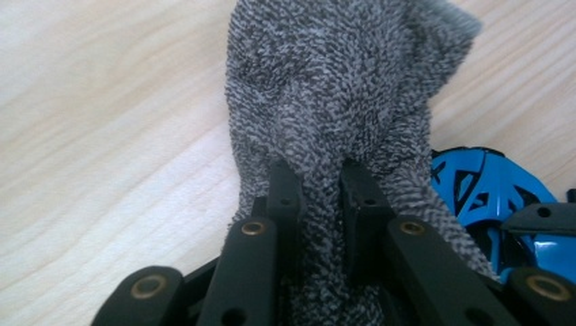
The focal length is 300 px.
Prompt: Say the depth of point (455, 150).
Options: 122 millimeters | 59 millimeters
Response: 122 millimeters

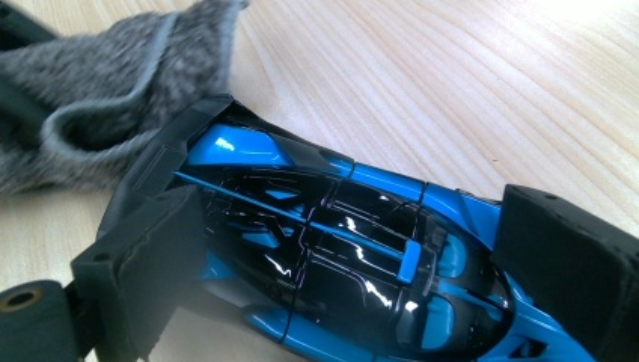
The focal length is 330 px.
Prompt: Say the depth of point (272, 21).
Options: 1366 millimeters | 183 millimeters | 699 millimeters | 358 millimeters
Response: 183 millimeters

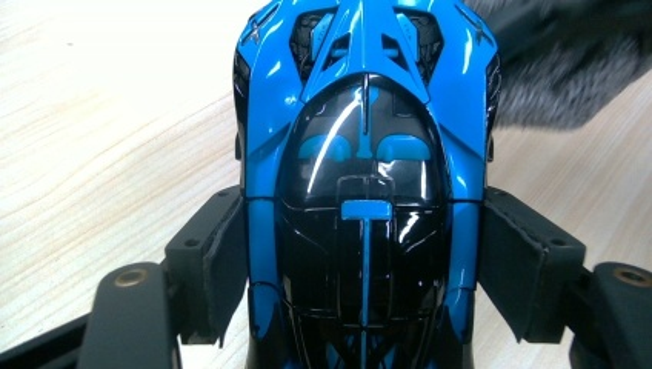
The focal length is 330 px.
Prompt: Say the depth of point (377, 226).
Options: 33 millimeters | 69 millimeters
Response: 69 millimeters

